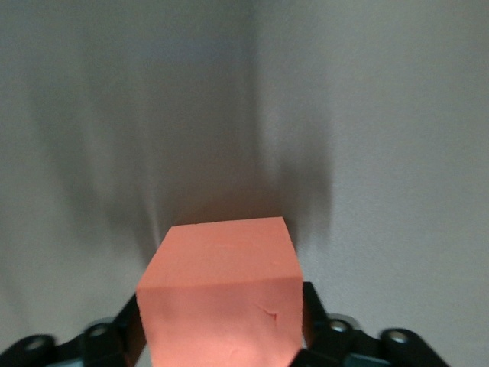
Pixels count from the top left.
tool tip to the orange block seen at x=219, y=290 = 4.9 centimetres.
